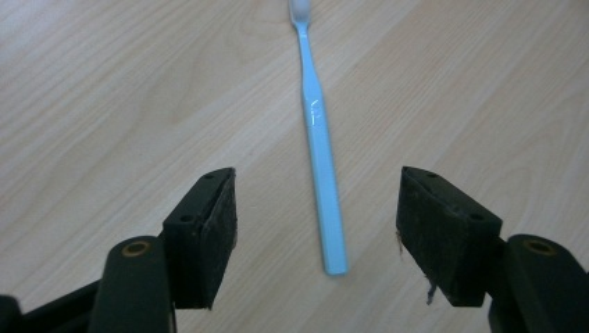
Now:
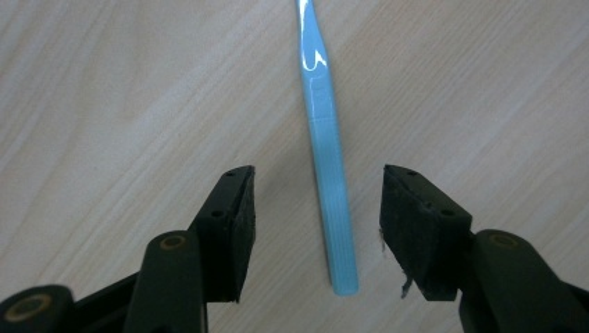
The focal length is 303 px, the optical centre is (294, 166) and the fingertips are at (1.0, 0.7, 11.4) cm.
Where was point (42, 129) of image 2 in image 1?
[108, 124]
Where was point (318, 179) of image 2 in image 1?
[314, 175]
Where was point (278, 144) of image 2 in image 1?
[284, 147]
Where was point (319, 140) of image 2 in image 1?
[315, 143]
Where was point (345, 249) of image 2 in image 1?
[336, 230]
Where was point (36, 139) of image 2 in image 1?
[101, 130]
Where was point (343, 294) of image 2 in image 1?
[335, 276]
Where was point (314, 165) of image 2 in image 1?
[311, 164]
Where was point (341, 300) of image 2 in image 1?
[333, 287]
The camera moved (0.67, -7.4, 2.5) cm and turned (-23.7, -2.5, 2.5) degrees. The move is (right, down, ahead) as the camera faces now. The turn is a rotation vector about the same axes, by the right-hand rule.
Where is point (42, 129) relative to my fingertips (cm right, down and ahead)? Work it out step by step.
Match in image 1: (108, 124)
Lens distortion: small
With the camera's turn undone = (108, 124) rotated by (23.7, 2.5, -2.5) degrees = (95, -7)
Disparity in y = -7 - 129 = -136 px
Pixels from centre = -7 - 166 = -173 px
Depth = (focal length · move down - pixels from centre · move ahead) / disparity = (303 · (-7.4) - (-173) · 2.5) / (-136) = (-2242.2 - (-432.5)) / (-136) = -1809.7 / (-136) = 13.3 cm
Right of the camera ≈ -11.2 cm
Down from the camera ≈ -1.7 cm
Offset = (right, down, depth) - fingertips = (-11.2, -1.7, 13.3) - (1.0, 0.7, 11.4) = (-12.2, -2.4, 1.9) cm
Between the fingers? no
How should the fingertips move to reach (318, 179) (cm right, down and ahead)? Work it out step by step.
Match in image 1: (314, 175)
Lens distortion: small
With the camera's turn undone = (314, 175) rotated by (23.7, 2.5, -2.5) degrees = (327, 42)
Disparity in y = 42 - 179 = -137 px
Pixels from centre = 42 - 166 = -124 px
Depth = (focal length · move down - pixels from centre · move ahead) / disparity = (303 · (-7.4) - (-124) · 2.5) / (-137) = (-2242.2 - (-310)) / (-137) = -1932.2 / (-137) = 14.1 cm
Right of the camera = (x - centre x) · depth / focal length = (318 - 294) · 14.1 / 303 = 1.1 cm
Down from the camera = (y - centre y) · depth / focal length = (179 - 166) · 14.1 / 303 = 0.6 cm
Offset = (right, down, depth) - fingertips = (1.1, 0.6, 14.1) - (1.0, 0.7, 11.4) = (0.1, -0.1, 2.7) cm
Between the fingers? no
